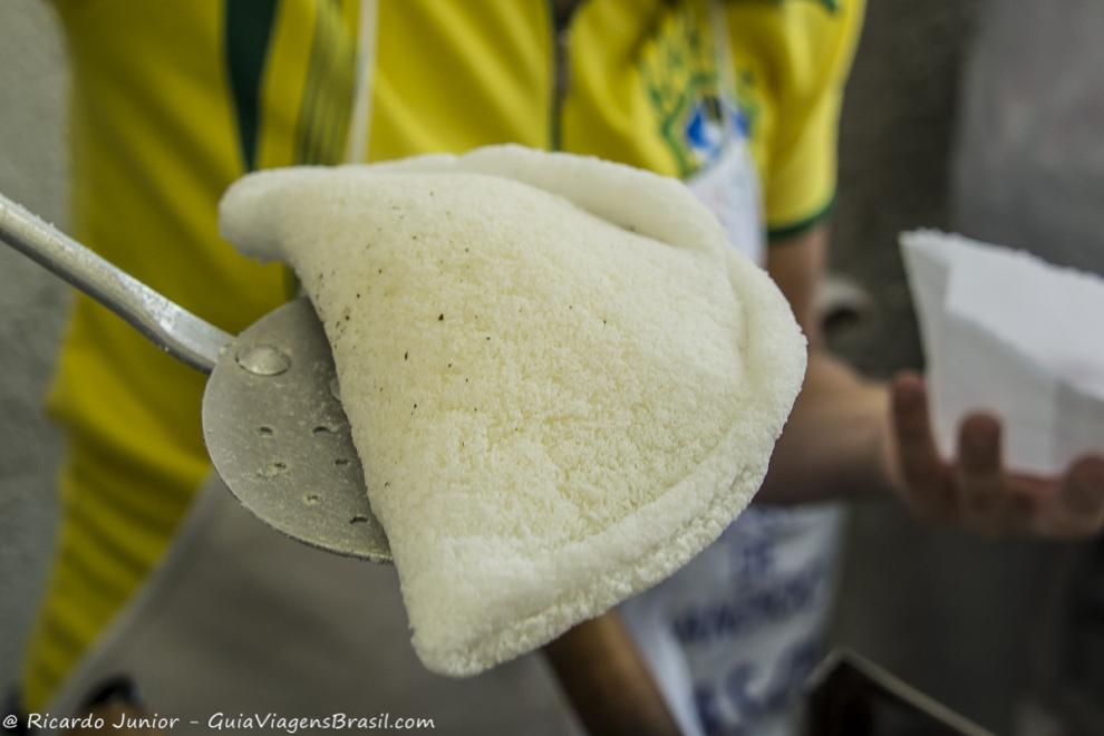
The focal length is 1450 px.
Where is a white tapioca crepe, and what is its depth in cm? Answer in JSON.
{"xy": [533, 378], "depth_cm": 49.4}
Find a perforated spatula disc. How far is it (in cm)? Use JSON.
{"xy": [290, 436], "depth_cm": 51.8}
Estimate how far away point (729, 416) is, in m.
0.493
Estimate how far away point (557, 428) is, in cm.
48.5
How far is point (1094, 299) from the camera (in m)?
0.692
